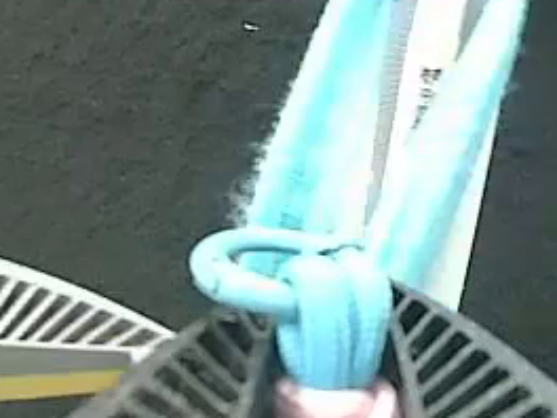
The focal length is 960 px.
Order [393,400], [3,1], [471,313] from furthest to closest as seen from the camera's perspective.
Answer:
[3,1]
[471,313]
[393,400]

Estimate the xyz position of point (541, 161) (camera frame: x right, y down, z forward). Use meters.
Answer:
(0.106, -0.019, 0.379)

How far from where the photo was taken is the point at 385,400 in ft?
0.374

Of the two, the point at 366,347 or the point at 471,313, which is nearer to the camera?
the point at 366,347

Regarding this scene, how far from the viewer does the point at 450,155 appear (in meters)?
0.142

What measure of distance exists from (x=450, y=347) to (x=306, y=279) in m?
0.019

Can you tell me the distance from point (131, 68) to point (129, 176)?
60 millimetres

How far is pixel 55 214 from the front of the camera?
1.351 ft

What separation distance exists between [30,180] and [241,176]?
91 mm

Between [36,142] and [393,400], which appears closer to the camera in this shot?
[393,400]

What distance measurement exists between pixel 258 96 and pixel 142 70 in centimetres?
5.8

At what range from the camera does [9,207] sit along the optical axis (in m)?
0.417

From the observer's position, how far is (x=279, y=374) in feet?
0.392

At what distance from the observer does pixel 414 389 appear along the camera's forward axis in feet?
0.349

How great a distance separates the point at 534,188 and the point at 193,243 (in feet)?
0.453

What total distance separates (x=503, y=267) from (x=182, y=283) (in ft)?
0.406

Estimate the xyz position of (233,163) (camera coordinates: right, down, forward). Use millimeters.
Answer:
(-19, -19, 407)

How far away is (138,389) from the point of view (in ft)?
0.353

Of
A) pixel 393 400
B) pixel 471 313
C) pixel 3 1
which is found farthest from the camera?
pixel 3 1

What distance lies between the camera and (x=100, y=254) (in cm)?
39.7

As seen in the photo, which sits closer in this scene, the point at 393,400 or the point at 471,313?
the point at 393,400

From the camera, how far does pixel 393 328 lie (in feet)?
0.383

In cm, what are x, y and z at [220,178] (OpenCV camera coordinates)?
(-2.4, -1.3, 40.4)
